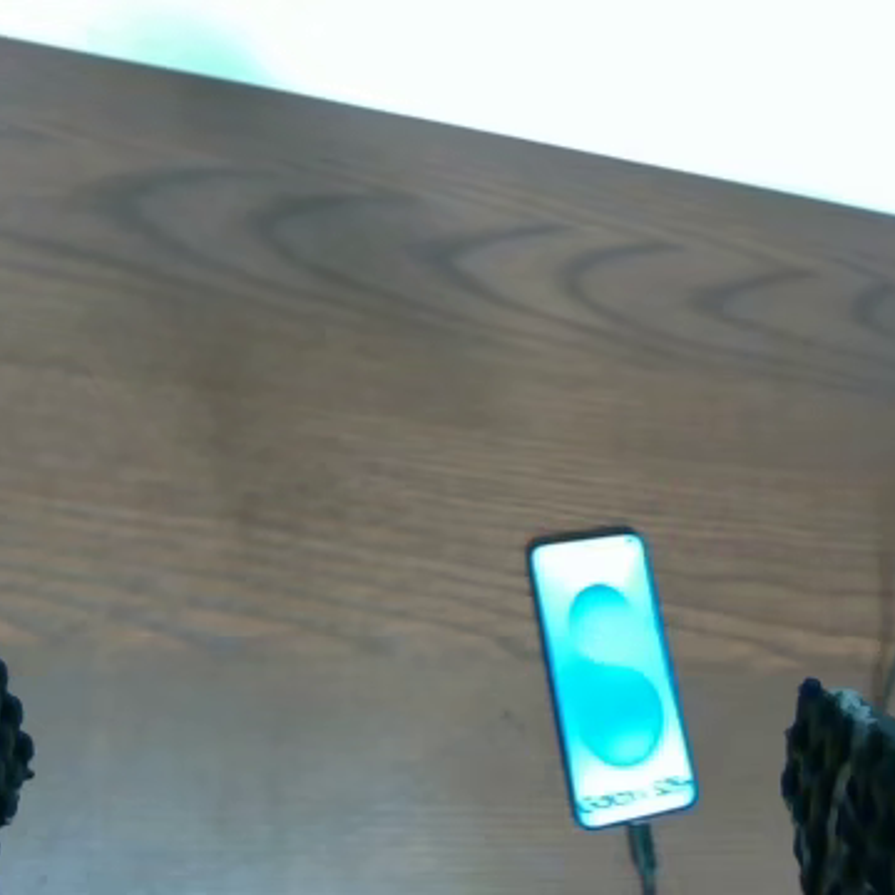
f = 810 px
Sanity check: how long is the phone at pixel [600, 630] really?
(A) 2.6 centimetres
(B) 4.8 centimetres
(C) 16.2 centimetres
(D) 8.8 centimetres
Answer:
C
